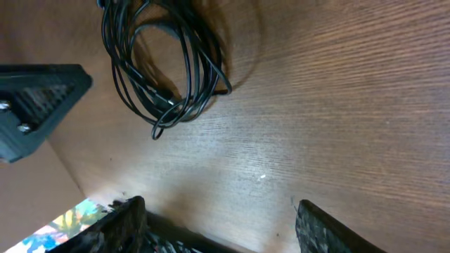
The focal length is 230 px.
required lateral move for the coil at 169,63 - left
